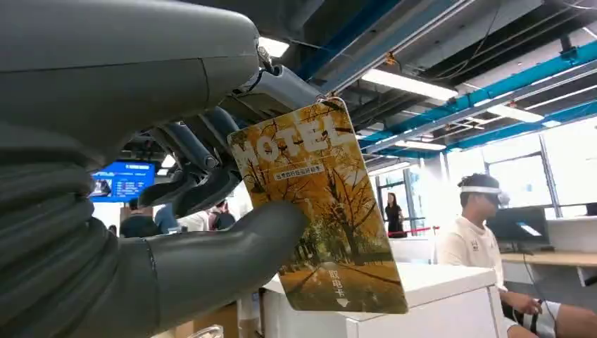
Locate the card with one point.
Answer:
[320, 212]

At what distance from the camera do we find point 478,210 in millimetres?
1803

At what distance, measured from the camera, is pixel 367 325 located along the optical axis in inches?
10.68

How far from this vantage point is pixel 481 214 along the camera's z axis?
1803 millimetres
